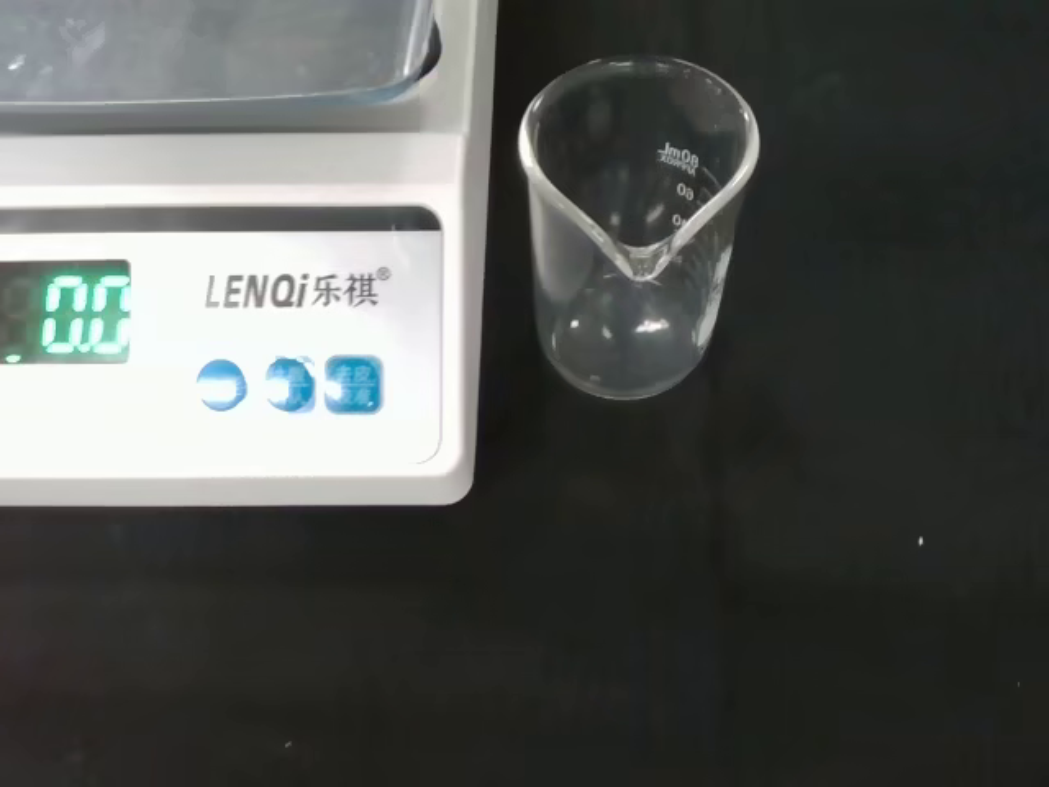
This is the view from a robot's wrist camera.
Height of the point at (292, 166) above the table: 5.5cm.
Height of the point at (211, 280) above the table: 4.2cm.
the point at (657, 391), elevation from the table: 0.0cm.
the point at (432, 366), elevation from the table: 3.4cm.
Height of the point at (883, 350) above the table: 0.0cm.
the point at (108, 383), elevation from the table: 3.0cm.
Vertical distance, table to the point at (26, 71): 6.9cm.
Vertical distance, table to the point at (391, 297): 4.2cm.
